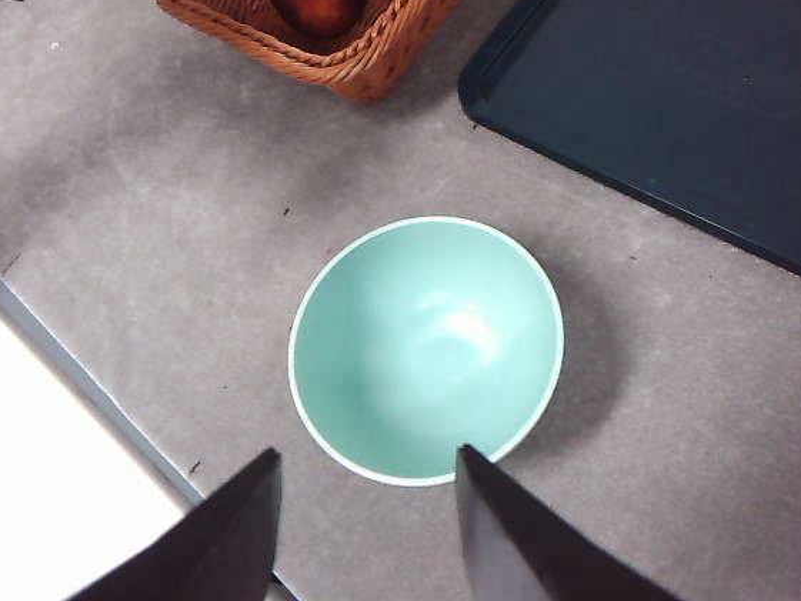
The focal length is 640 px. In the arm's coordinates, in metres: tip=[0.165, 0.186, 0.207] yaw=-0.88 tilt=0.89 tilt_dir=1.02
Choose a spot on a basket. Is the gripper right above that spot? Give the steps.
Basket: pixel (359, 64)
Going straight down, the gripper lands at: (525, 561)
Error right in the image ~ -0.050 m
Error up in the image ~ 0.239 m
Image right, in the arm's axes = (cos(yaw), sin(yaw)) = (cos(-0.88), sin(-0.88)) = (0.637, -0.771)
Image up, in the arm's axes = (-sin(yaw), cos(yaw)) = (0.771, 0.637)
Move = error right * image right + error up * image up = -0.050 * (0.637, -0.771) + 0.239 * (0.771, 0.637) = (0.152, 0.191) m
New position = tip + move = (0.165, 0.186) + (0.152, 0.191) = (0.317, 0.377) m
Distance to move = sqrt(0.152**2 + 0.191**2) = 0.244 m
Lined up (within 0.02 m)? 0.244 >= 0.02, so no
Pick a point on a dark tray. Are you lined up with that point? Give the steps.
Dark tray: pixel (663, 83)
Going straight down, the gripper lands at: (525, 561)
Error right in the image ~ 0.097 m
Error up in the image ~ 0.231 m
Image right, in the arm's axes = (cos(yaw), sin(yaw)) = (cos(-0.88), sin(-0.88)) = (0.637, -0.771)
Image up, in the arm's axes = (-sin(yaw), cos(yaw)) = (0.771, 0.637)
Move = error right * image right + error up * image up = 0.097 * (0.637, -0.771) + 0.231 * (0.771, 0.637) = (0.240, 0.072) m
New position = tip + move = (0.165, 0.186) + (0.240, 0.072) = (0.405, 0.258) m
Distance to move = sqrt(0.240**2 + 0.072**2) = 0.251 m
Lined up (within 0.02 m)? 0.251 >= 0.02, so no
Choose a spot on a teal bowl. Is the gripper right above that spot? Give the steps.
Teal bowl: pixel (426, 351)
Going straight down, the gripper lands at: (525, 561)
Error right in the image ~ -0.038 m
Error up in the image ~ 0.100 m
Image right, in the arm's axes = (cos(yaw), sin(yaw)) = (cos(-0.88), sin(-0.88)) = (0.637, -0.771)
Image up, in the arm's axes = (-sin(yaw), cos(yaw)) = (0.771, 0.637)
Move = error right * image right + error up * image up = -0.038 * (0.637, -0.771) + 0.100 * (0.771, 0.637) = (0.053, 0.093) m
New position = tip + move = (0.165, 0.186) + (0.053, 0.093) = (0.218, 0.279) m
Distance to move = sqrt(0.053**2 + 0.093**2) = 0.107 m
Lined up (within 0.02 m)? 0.107 >= 0.02, so no
